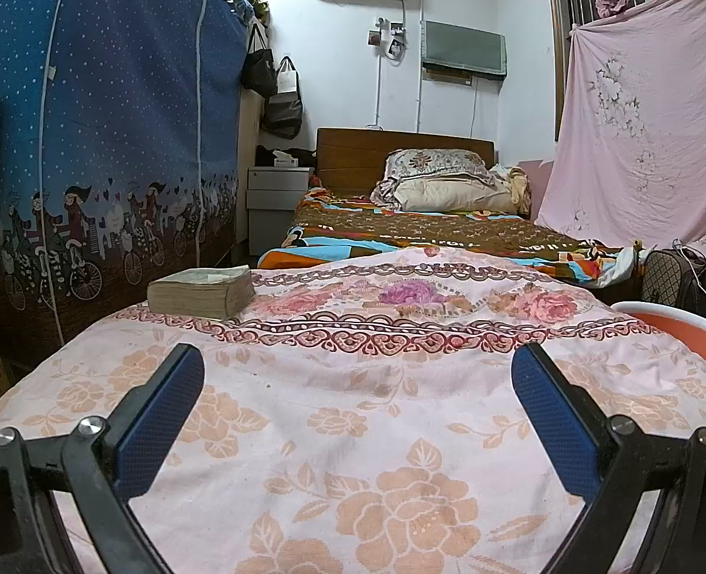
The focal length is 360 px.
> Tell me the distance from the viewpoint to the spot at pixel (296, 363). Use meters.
0.251 m
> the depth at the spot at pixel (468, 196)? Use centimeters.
216.4 cm
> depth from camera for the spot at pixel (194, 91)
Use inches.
43.4 in
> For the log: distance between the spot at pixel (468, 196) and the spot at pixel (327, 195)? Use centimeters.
91.8 cm
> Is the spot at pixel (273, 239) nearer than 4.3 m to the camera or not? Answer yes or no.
yes
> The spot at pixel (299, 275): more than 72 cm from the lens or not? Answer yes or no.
no
